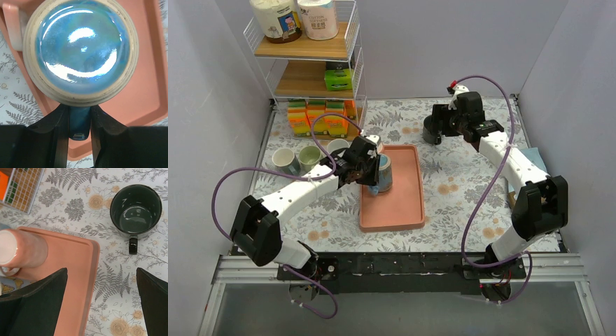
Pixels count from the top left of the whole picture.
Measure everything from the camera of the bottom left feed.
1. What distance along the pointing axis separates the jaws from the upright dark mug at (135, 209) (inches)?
7.7
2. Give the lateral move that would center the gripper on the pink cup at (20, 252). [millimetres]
left: 165
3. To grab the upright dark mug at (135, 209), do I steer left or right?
right
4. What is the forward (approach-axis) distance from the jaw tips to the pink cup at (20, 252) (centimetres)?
9.8
